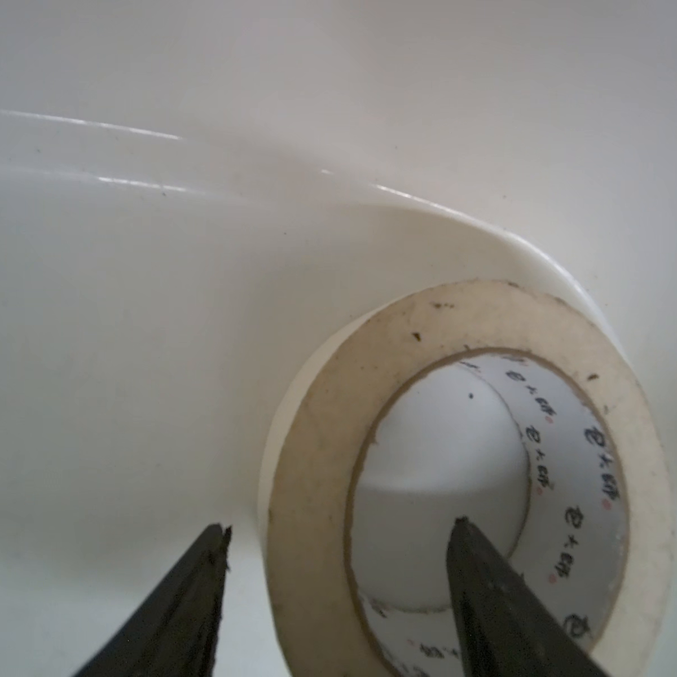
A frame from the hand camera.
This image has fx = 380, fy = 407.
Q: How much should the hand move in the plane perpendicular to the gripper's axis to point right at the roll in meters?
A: right: 0.069, down: 0.011
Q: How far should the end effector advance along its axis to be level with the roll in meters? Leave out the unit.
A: 0.006
